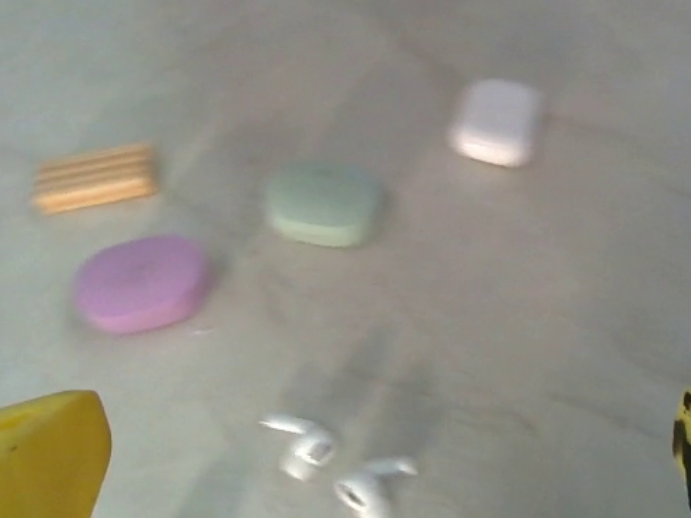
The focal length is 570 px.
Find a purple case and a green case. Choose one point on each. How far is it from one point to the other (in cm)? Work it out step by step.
Purple case: pixel (140, 282), depth ≈ 27.4 cm
Green case: pixel (324, 206), depth ≈ 28.5 cm
Difference in the image plane ≈ 9.5 cm
Depth difference = 28.5 - 27.4 = 1.1 cm
Total distance = sqrt(difference in the image plane^2 + depth difference^2) = sqrt(9.5^2 + 1.1^2) = 9.6 cm
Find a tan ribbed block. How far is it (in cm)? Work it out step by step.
Pixel: (94, 177)
Edges: (90, 151), (100, 204)
Size in pixels = sqrt((100 - 90)^2 + (204 - 151)^2) = 54 px
Real size ≈ 3.1 cm
Depth = focal length * real size / size in pixels = 570 * 3.1 / 54 = 32.7 cm
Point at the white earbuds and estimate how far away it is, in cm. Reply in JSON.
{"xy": [310, 447], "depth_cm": 23.3}
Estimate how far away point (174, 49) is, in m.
0.39
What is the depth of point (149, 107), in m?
0.36
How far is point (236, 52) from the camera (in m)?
0.39
